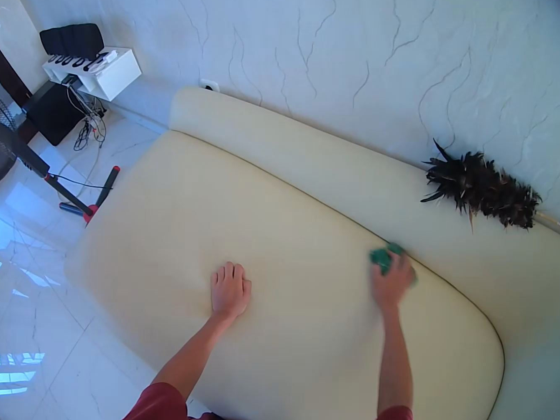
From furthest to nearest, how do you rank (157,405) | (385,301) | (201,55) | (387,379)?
(201,55)
(385,301)
(387,379)
(157,405)

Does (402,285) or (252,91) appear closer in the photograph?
(402,285)

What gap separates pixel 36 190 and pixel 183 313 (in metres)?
1.543

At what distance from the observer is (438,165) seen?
0.511 metres

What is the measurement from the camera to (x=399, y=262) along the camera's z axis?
604 mm

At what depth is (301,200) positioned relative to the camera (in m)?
0.724

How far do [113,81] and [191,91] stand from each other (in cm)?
36.2

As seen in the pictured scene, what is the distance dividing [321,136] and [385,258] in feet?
1.272

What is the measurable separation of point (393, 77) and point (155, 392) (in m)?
0.747

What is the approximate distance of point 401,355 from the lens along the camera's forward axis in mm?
429

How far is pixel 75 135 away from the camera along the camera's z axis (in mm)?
1228

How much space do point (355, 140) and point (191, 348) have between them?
66.4 cm

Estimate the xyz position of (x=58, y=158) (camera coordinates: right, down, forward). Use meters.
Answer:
(-1.436, -0.377, 1.201)

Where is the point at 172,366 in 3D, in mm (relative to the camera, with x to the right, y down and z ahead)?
(-178, 272, 354)

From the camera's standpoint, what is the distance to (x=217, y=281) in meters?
0.583

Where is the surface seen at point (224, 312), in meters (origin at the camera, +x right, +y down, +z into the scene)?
(-0.122, 0.236, 0.546)

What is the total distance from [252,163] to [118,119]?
110.4 cm

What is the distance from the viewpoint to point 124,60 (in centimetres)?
76.4

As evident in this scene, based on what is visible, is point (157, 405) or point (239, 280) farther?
point (239, 280)

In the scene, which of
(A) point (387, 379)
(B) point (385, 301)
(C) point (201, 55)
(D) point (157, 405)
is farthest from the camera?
(C) point (201, 55)

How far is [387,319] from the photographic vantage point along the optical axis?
0.521 meters

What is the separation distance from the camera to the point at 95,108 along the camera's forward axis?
129.7cm
